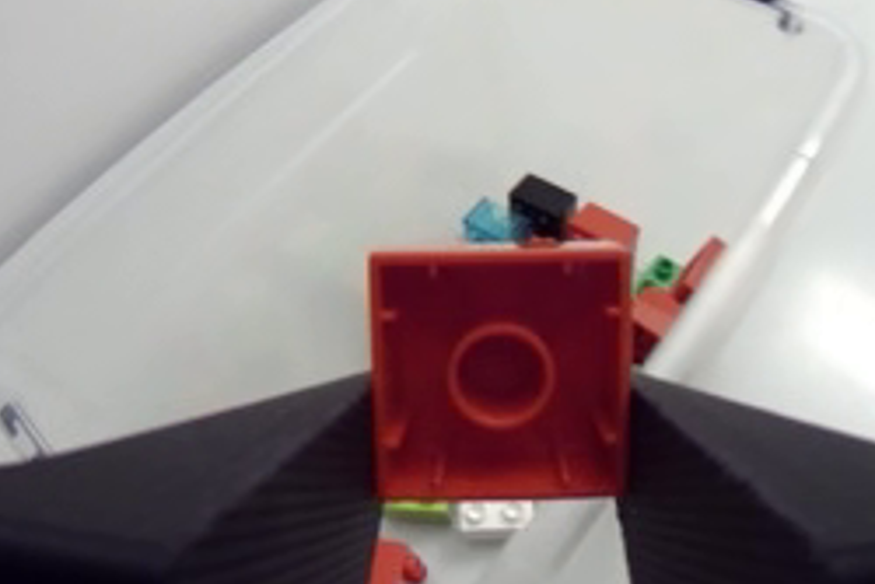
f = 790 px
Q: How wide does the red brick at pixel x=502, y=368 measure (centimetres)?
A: 3.0
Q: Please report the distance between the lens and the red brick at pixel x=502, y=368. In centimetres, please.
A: 9.2
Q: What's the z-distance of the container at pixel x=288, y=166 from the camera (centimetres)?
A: 30.0
